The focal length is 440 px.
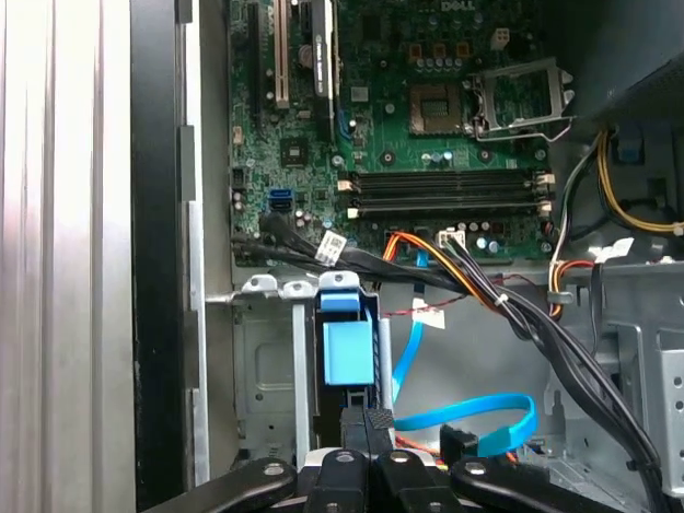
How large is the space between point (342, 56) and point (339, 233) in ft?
0.465

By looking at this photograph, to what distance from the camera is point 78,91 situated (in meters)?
0.356

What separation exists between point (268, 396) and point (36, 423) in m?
0.186

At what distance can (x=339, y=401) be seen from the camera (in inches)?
7.48

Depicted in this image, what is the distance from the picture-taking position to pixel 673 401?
18.4cm

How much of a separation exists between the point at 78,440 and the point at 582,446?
0.384 m

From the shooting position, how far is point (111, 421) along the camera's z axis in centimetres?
33.8

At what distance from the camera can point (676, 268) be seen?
0.696ft

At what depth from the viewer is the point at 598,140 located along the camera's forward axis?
0.330 metres

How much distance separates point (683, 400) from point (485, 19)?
300mm

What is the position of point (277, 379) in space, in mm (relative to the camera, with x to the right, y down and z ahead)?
(-51, 96, 340)

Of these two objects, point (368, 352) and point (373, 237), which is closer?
point (368, 352)

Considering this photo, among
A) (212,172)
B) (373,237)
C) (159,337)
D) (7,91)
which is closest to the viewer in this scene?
(159,337)

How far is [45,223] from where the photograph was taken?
348 millimetres

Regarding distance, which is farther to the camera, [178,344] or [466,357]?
[466,357]

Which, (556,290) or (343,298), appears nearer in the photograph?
(343,298)

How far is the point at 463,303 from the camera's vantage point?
1.152 ft

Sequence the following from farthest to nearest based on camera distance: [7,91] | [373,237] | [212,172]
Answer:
[7,91] > [373,237] > [212,172]

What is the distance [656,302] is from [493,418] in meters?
0.163

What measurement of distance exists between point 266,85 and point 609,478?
1.206 feet

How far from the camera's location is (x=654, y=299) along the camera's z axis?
0.233 metres

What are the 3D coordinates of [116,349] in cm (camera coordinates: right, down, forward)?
(-18.0, 7.4, 34.2)

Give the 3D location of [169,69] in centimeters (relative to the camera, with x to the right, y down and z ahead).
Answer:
(-7.1, -7.7, 17.7)
